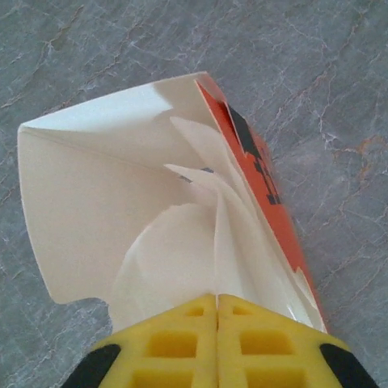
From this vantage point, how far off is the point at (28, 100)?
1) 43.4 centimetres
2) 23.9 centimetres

2)

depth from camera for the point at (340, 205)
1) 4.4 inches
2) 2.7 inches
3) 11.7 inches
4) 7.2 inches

4)

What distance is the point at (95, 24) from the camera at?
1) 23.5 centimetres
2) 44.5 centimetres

1)

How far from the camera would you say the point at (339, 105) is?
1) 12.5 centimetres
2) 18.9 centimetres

2)

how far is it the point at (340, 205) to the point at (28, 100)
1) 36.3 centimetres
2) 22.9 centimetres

2)

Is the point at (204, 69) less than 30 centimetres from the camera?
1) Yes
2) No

1)

